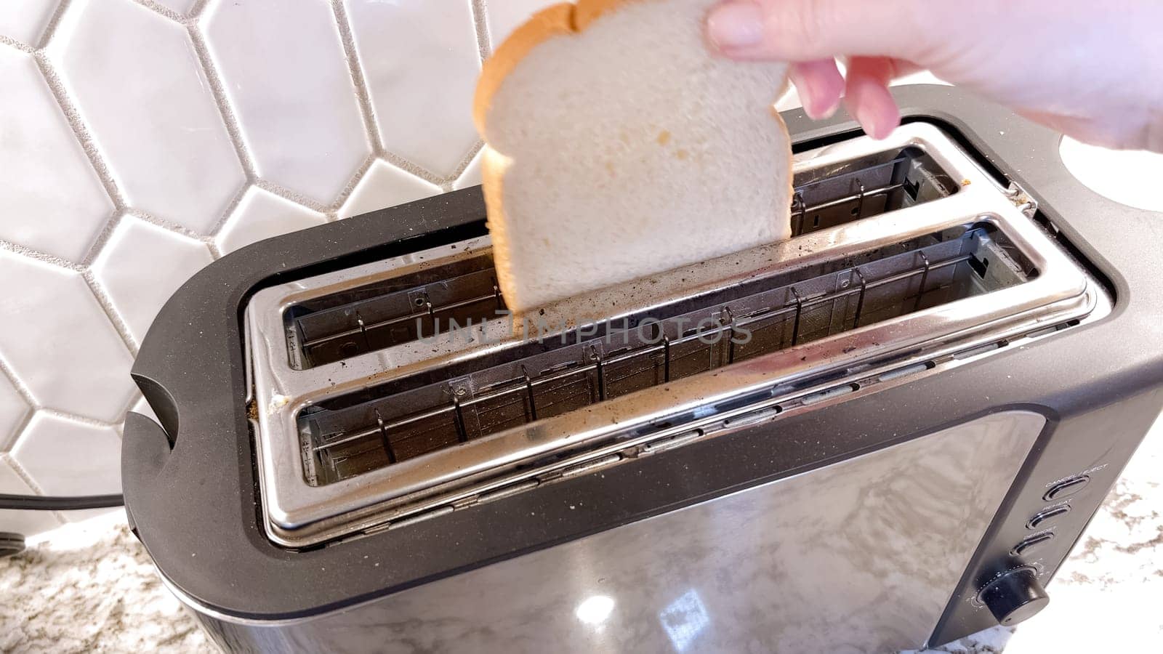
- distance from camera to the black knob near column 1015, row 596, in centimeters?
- 41.6 cm
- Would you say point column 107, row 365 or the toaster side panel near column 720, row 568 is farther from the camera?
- point column 107, row 365
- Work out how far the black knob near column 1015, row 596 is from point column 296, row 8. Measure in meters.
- 0.337 m
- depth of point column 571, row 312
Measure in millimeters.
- 390 mm
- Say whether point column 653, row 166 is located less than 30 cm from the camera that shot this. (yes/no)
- no
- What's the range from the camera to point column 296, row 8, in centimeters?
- 41.8 cm
